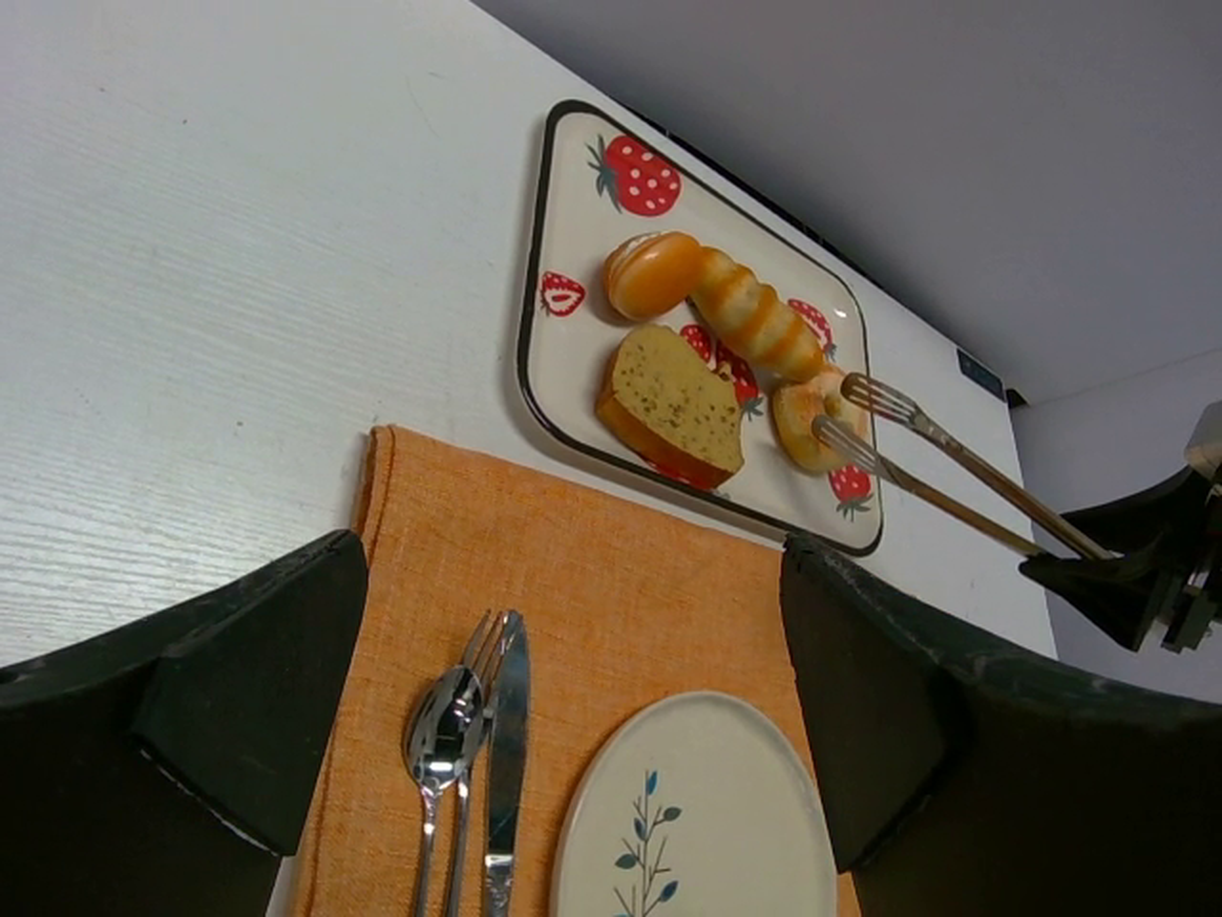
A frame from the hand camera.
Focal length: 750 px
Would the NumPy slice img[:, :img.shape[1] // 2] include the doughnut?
no
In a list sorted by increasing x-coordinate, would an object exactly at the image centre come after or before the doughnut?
before
